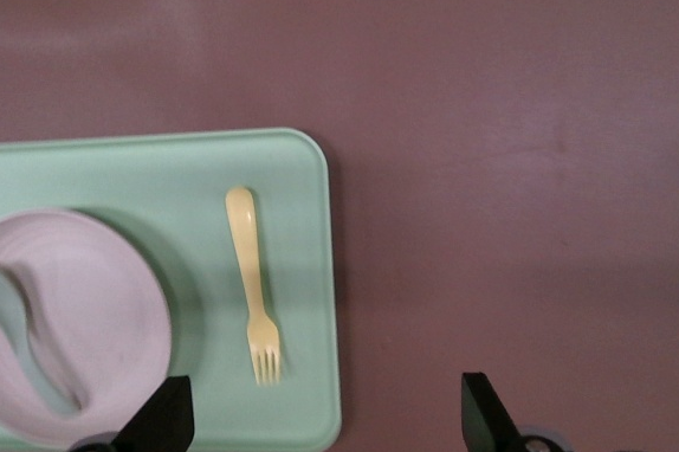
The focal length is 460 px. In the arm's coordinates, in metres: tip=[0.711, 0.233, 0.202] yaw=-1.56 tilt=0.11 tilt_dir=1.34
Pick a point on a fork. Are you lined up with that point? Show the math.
Fork: pixel (240, 205)
Spot straight below the gripper: (370, 266)
Offset right in the picture: about -0.100 m
Offset up in the picture: about 0.050 m
Picture right, in the arm's axes = (cos(yaw), sin(yaw)) = (cos(-1.56), sin(-1.56)) = (0.011, -1.000)
Picture up, in the arm's axes = (-sin(yaw), cos(yaw)) = (1.000, 0.011)
Move = offset right * picture right + offset up * picture up = -0.100 * (0.011, -1.000) + 0.050 * (1.000, 0.011) = (0.049, 0.101) m
Target = tip + move = (0.711, 0.233) + (0.049, 0.101) = (0.760, 0.334) m
Length of the move = sqrt(0.049^2 + 0.101^2) = 0.112 m
Lined up (within 0.02 m)? 0.112 >= 0.02, so no
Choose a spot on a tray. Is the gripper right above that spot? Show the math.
Tray: pixel (156, 187)
Spot straight below the gripper: (370, 266)
Offset right in the picture: about -0.172 m
Offset up in the picture: about 0.065 m
Picture right, in the arm's axes = (cos(yaw), sin(yaw)) = (cos(-1.56), sin(-1.56)) = (0.011, -1.000)
Picture up, in the arm's axes = (-sin(yaw), cos(yaw)) = (1.000, 0.011)
Move = offset right * picture right + offset up * picture up = -0.172 * (0.011, -1.000) + 0.065 * (1.000, 0.011) = (0.063, 0.173) m
Target = tip + move = (0.711, 0.233) + (0.063, 0.173) = (0.774, 0.406) m
Length of the move = sqrt(0.063^2 + 0.173^2) = 0.184 m
Lined up (within 0.02 m)? 0.184 >= 0.02, so no
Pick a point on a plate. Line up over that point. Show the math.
Plate: pixel (101, 329)
Spot straight below the gripper: (370, 266)
Offset right in the picture: about -0.228 m
Offset up in the picture: about -0.055 m
Picture right, in the arm's axes = (cos(yaw), sin(yaw)) = (cos(-1.56), sin(-1.56)) = (0.011, -1.000)
Picture up, in the arm's axes = (-sin(yaw), cos(yaw)) = (1.000, 0.011)
Move = offset right * picture right + offset up * picture up = -0.228 * (0.011, -1.000) + (-0.055) * (1.000, 0.011) = (-0.058, 0.227) m
Target = tip + move = (0.711, 0.233) + (-0.058, 0.227) = (0.653, 0.460) m
Length of the move = sqrt((-0.058)^2 + 0.227^2) = 0.234 m
Lined up to begin with (within 0.02 m)? 0.234 >= 0.02, so no
